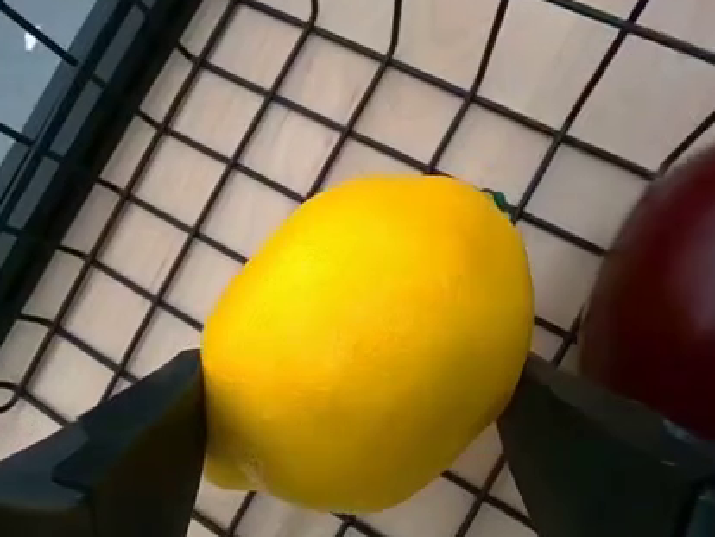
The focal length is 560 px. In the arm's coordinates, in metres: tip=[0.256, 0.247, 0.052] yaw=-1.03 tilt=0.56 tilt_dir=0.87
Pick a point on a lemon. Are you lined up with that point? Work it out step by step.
Lemon: pixel (363, 344)
Going straight down, the gripper lands at: (356, 384)
Offset right in the image ≈ 0.005 m
Offset up in the image ≈ 0.006 m
Image right, in the arm's axes = (cos(yaw), sin(yaw)) = (cos(-1.03), sin(-1.03)) = (0.515, -0.857)
Image up, in the arm's axes = (-sin(yaw), cos(yaw)) = (0.857, 0.515)
Move = offset right × image right + offset up × image up = 0.005 × (0.515, -0.857) + 0.006 × (0.857, 0.515) = (0.008, -0.001) m
New position = tip + move = (0.256, 0.247) + (0.008, -0.001) = (0.264, 0.246) m
Distance to move = √(0.008² + (-0.001)²) = 0.008 m
Lined up (within 0.02 m)? 0.008 < 0.02, so yes
